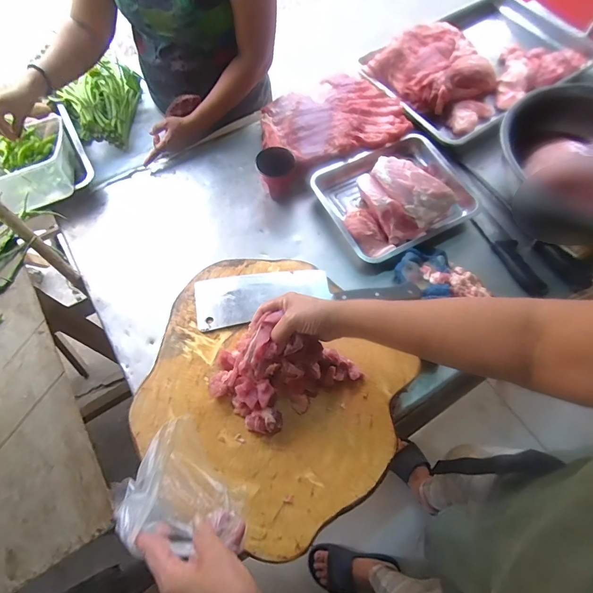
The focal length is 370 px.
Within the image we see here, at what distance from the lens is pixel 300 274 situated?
640mm

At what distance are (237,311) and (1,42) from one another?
3.140 feet

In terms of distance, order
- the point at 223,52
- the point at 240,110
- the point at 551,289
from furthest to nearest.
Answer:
the point at 240,110 > the point at 223,52 > the point at 551,289

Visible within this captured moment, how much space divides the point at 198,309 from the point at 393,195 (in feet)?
1.442

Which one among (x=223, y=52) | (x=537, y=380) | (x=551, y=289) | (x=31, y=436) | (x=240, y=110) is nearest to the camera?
(x=537, y=380)

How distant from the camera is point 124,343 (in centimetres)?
68.2

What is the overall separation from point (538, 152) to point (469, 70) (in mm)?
320

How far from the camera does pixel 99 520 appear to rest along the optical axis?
0.431m

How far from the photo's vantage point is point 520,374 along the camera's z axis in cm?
38.1

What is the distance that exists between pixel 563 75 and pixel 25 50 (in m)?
1.403

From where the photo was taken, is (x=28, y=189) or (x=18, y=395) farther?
(x=28, y=189)

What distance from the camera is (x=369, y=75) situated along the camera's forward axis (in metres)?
0.982

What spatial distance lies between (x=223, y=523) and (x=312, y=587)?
875 mm

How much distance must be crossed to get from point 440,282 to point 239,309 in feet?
1.249

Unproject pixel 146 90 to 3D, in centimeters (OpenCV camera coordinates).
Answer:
(-39.1, -53.5, 97.0)

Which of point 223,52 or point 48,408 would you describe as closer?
point 48,408

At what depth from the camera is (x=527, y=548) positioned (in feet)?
0.860

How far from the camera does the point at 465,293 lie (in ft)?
2.316

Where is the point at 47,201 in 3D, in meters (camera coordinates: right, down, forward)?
(-0.504, -0.193, 0.756)

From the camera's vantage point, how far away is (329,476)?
501mm

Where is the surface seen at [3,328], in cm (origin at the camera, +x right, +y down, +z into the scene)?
(-42.6, 4.7, 54.3)

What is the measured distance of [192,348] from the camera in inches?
22.90

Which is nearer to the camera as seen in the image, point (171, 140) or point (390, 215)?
point (390, 215)
